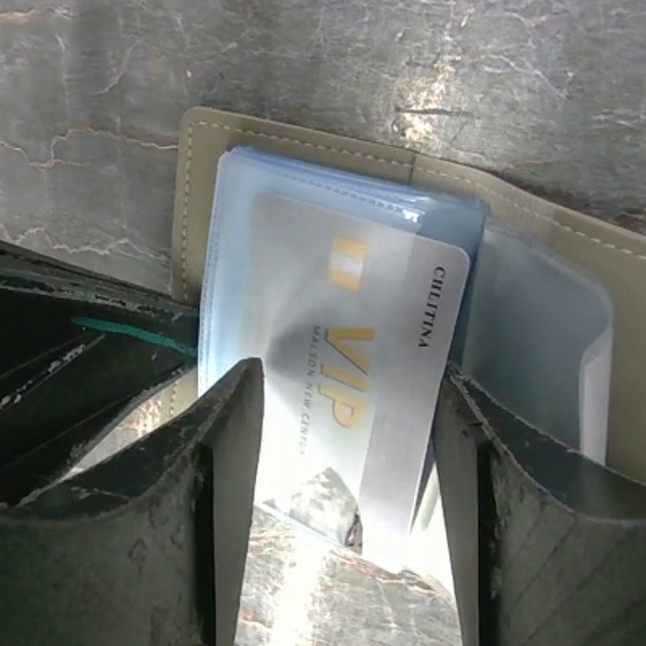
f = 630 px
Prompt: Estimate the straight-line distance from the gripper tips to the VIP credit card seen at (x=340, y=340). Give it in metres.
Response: 0.010

